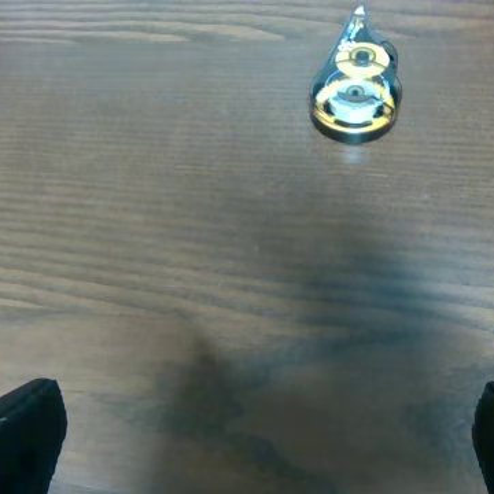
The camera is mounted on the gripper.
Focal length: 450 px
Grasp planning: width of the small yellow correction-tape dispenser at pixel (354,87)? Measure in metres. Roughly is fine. about 0.05 metres
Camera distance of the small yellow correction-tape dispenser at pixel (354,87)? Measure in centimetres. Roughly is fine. about 23 centimetres
